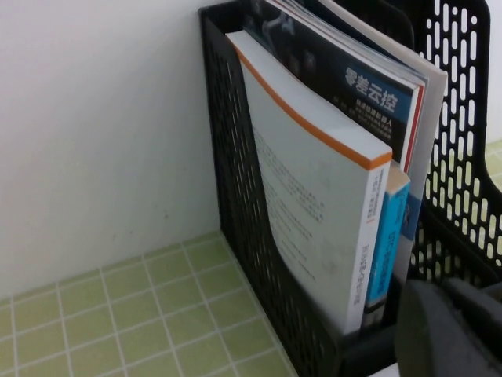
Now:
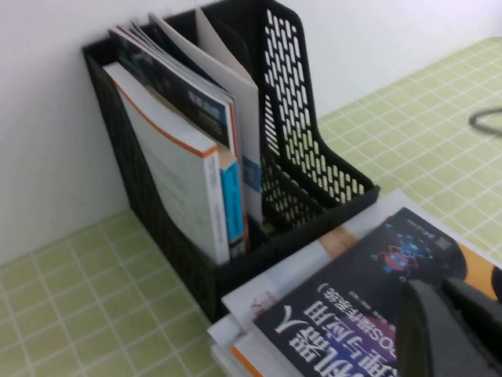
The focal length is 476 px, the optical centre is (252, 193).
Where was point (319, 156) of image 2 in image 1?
[479, 200]
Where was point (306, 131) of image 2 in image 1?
[463, 163]
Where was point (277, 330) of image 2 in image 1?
out of view
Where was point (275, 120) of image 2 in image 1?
hidden
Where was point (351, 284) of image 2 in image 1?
out of view
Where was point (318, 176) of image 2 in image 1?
[471, 226]
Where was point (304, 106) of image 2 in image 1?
[468, 128]
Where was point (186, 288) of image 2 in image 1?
[282, 350]
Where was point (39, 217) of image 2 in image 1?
[117, 230]
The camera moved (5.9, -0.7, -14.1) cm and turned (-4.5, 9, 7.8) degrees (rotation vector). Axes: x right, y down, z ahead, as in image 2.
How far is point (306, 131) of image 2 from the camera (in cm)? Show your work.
Match in image 1: (463, 163)
Lens distortion: small
Corrected for the turn = (463, 163) rotated by (4.5, -9, -7.8) degrees = (372, 106)
Shift in x = 372 − 306 = 66 px
Pixels from centre = 372 − 252 = 120 px
Depth = (focal length × move right − pixels from centre × move ahead) / shift = (476 × 5.9 − 120 × (-14.1)) / 66 = (2808.4 − (-1692)) / 66 = 4500.4 / 66 = 68.2 cm
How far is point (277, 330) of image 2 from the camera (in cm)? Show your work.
Match in image 1: out of view, so can't triangulate
Estimated depth ≈ 47.3 cm
